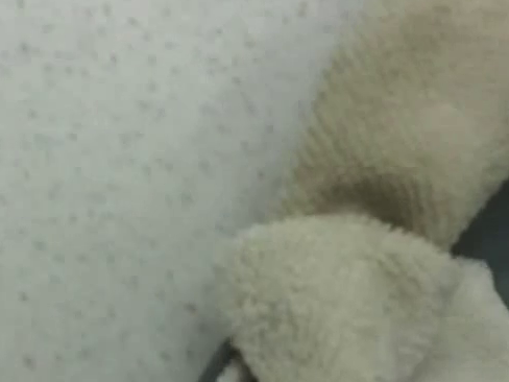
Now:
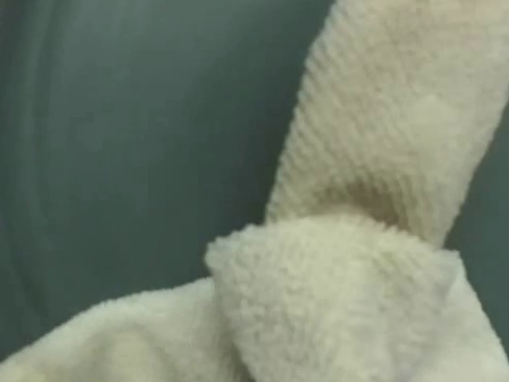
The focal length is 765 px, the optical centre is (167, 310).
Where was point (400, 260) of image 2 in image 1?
moved
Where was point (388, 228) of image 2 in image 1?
moved
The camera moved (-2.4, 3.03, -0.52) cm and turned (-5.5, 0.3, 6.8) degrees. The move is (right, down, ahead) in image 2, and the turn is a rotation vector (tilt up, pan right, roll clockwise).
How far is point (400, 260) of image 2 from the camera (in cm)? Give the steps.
Same point in image 1: it moved, so can't triangulate
Estimated depth ≈ 14.6 cm
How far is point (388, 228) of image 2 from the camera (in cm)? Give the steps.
Same point in image 1: it moved, so can't triangulate
Estimated depth ≈ 15.5 cm
